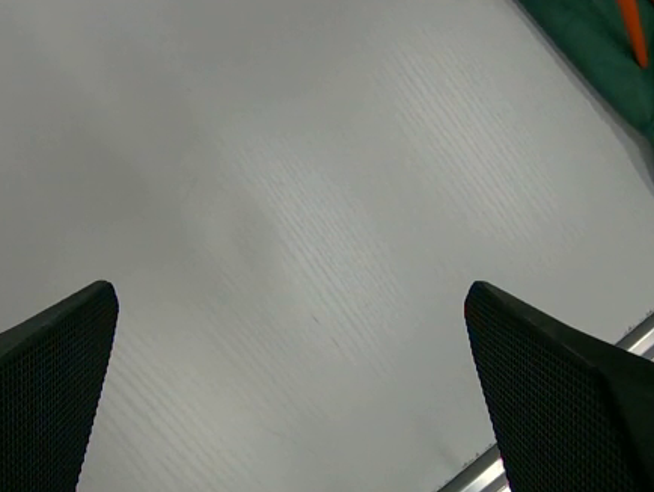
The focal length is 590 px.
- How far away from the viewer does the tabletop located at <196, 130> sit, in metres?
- 0.338 metres
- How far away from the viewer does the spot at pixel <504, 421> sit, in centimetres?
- 12.9 centimetres
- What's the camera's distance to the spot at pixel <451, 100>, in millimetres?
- 366 millimetres
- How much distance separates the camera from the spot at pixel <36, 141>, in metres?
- 0.322 metres
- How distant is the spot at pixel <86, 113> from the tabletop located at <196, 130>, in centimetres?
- 6.2 centimetres
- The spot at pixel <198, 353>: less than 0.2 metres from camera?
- no
